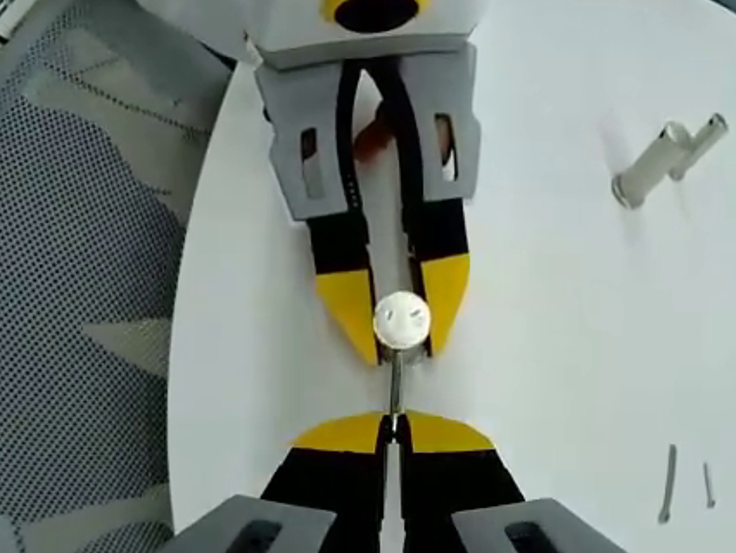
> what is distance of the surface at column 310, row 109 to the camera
12.4 cm
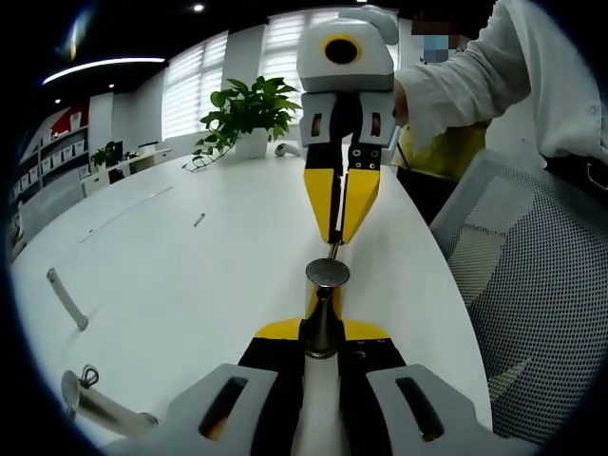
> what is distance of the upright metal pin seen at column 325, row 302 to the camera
8.5 cm
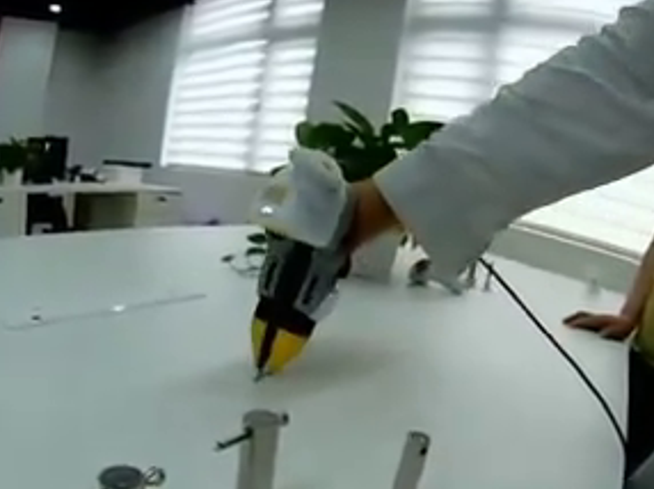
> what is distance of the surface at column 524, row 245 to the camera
236.1 cm
